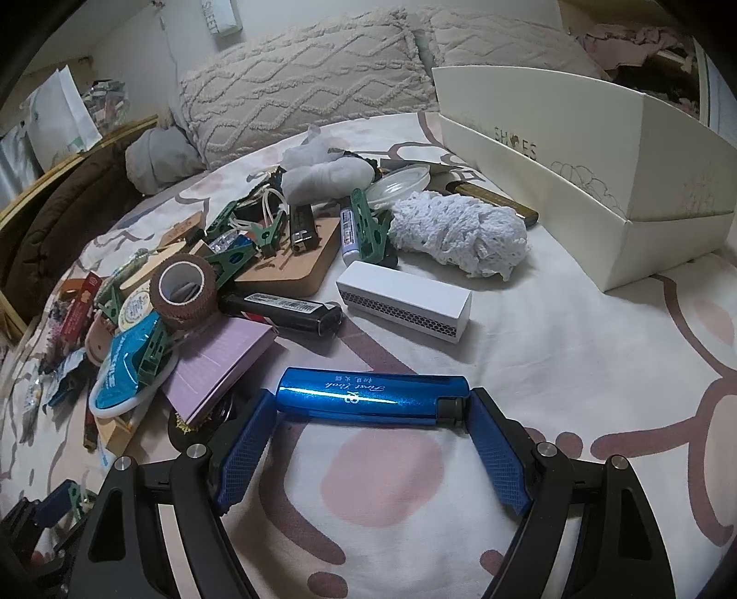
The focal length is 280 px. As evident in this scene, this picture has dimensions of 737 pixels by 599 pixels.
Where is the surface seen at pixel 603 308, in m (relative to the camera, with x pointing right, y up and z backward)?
(0.127, 0.005, -0.118)

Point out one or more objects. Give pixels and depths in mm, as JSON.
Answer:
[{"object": "white box", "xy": [405, 300], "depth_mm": 125}, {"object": "cream shoe box", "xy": [599, 184], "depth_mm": 105}, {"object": "brown tape roll", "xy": [184, 290], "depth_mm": 139}, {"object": "shiny blue lighter", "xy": [373, 393], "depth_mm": 106}, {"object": "black lighter", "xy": [280, 305], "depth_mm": 148}]

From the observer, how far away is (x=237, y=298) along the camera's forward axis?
0.161 metres

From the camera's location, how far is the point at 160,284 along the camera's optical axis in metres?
0.129

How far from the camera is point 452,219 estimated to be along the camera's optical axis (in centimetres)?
13.4

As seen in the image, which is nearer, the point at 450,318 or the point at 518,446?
the point at 518,446

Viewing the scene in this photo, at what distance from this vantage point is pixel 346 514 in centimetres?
8.3

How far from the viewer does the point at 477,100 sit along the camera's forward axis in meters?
0.194

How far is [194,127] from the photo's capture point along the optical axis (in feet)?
1.753

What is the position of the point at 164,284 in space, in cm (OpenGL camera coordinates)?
(-11.9, 1.9, -13.2)

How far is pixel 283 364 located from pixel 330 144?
34.5 centimetres

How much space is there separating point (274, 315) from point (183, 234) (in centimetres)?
26.3

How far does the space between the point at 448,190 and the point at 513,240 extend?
10.8cm

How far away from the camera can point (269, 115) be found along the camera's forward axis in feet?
1.792

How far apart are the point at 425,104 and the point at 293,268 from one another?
702mm

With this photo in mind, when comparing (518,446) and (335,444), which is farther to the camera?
(335,444)

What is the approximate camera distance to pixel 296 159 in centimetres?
19.2

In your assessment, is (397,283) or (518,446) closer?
(518,446)
